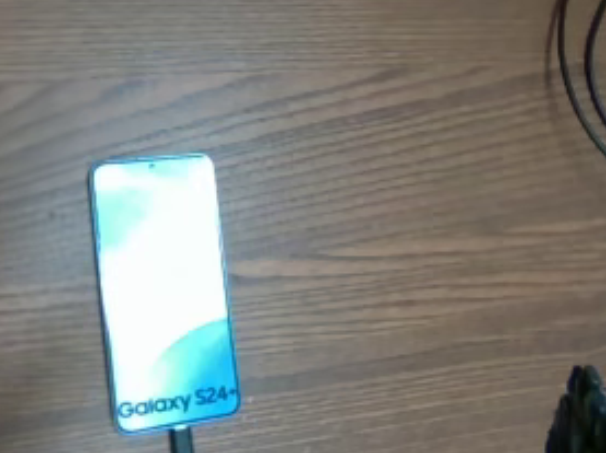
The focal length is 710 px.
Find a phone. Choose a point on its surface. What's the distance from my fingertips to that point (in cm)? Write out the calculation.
Where the fingertips would meet: at (218, 417), depth ≈ 9.5 cm
Phone: at (162, 270), depth ≈ 42.4 cm
Forward = object depth - fingertip depth = 42.4 - 9.5 = 32.9 cm
Right of the fingertips ≈ -3.6 cm
Down from the fingertips ≈ 2.9 cm
Distance = √(forward² + right² + down²) = √(32.9² + (-3.6)² + 2.9²) = 33.2 cm
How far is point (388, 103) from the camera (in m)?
0.493
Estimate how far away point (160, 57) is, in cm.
45.5
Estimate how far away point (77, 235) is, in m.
0.423
